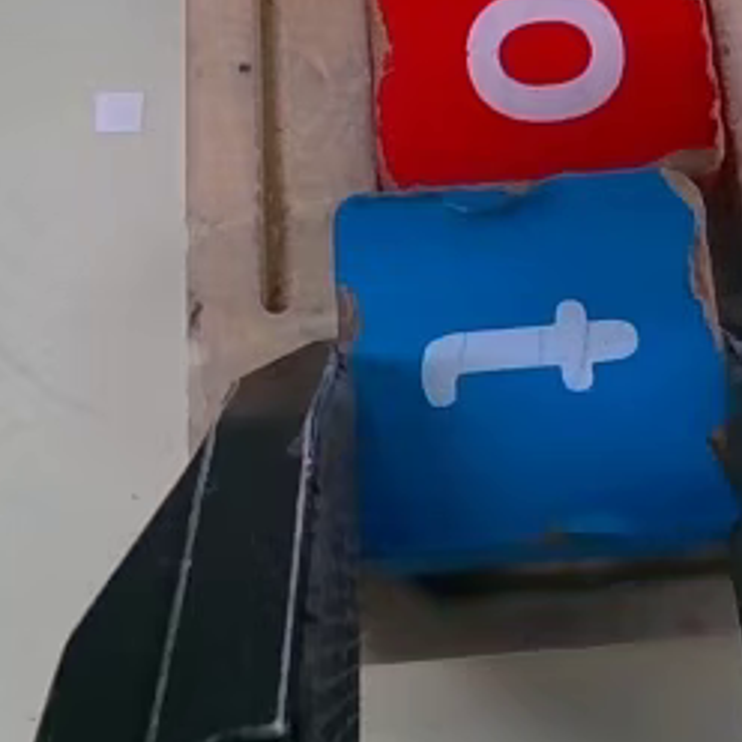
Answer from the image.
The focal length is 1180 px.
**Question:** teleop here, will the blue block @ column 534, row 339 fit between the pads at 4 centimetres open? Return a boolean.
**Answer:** True

